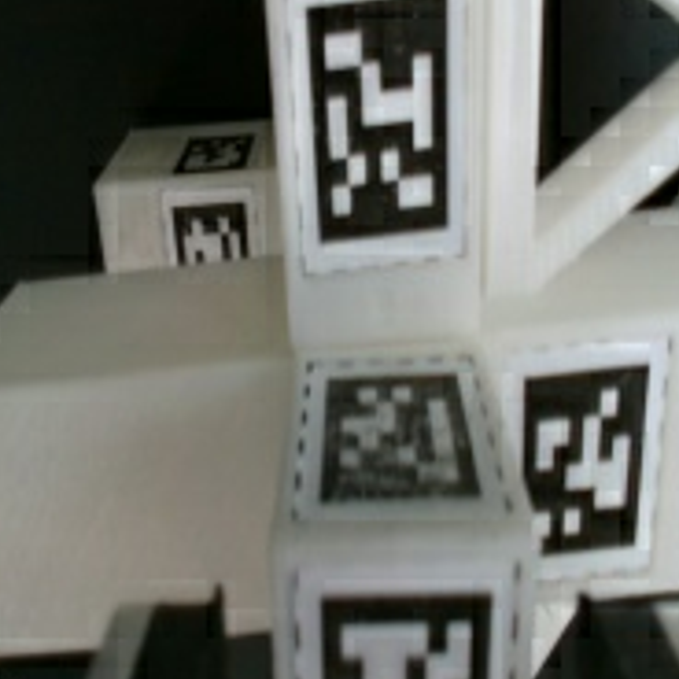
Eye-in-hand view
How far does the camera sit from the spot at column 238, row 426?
9.8 cm

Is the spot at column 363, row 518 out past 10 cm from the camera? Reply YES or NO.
NO

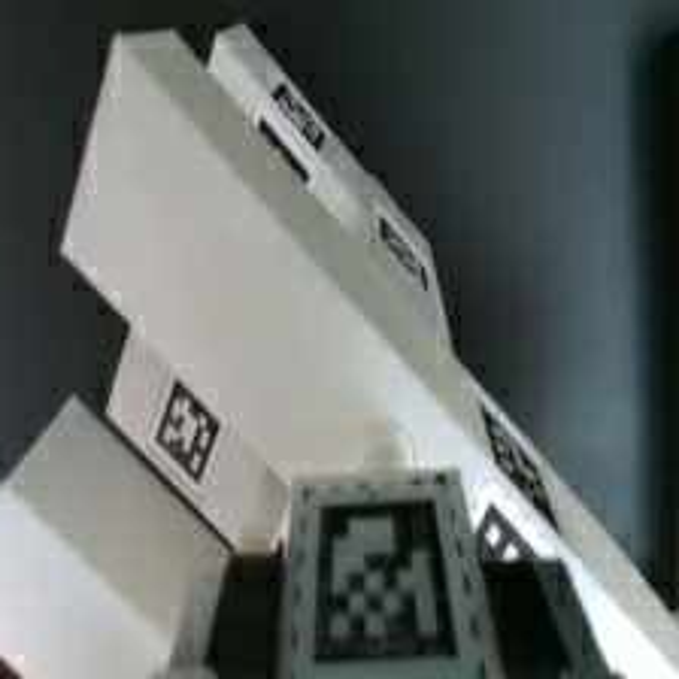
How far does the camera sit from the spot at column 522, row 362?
21.0 cm

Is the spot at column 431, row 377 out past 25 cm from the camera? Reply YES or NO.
NO

